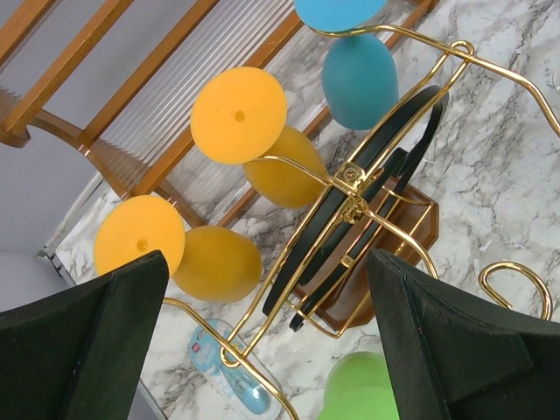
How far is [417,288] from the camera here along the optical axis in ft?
0.32

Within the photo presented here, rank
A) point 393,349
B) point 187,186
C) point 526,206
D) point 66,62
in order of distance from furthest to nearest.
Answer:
1. point 187,186
2. point 526,206
3. point 66,62
4. point 393,349

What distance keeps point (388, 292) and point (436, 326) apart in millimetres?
37

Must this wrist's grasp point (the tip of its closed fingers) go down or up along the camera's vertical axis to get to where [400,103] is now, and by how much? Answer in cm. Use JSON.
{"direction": "up", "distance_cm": 8.9}

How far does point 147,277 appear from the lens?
0.13m

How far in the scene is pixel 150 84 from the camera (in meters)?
0.45

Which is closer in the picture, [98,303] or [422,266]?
[98,303]

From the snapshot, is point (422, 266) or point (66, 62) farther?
point (422, 266)

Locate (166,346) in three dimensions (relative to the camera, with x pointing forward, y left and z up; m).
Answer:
(0.531, 0.181, -0.206)

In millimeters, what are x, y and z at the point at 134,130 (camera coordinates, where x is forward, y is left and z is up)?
(524, 229, 129)

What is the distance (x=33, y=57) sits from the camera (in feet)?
1.07

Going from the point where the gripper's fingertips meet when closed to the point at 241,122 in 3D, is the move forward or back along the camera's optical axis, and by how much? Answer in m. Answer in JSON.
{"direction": "forward", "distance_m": 0.101}

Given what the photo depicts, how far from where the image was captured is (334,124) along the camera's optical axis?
52.1 centimetres

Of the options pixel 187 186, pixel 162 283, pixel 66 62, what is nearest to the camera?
pixel 162 283

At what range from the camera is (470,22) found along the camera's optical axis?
19.31 inches

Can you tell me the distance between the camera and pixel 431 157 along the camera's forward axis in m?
0.47

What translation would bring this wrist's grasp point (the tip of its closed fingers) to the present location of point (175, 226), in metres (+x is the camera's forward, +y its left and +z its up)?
(0.094, 0.069, 0.010)

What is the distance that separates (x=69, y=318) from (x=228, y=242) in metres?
0.26

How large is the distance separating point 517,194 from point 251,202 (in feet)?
1.19

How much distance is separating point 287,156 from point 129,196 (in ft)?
0.66

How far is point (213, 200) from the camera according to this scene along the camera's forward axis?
0.56m

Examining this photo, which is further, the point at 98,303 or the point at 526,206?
the point at 526,206

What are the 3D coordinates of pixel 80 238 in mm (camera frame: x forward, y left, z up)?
(625, 372, -44)

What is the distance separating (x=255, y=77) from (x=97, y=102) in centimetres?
37.6

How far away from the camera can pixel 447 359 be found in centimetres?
8.0

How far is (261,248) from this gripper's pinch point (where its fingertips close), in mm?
370

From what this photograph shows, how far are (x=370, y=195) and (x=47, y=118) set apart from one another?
1.200 ft
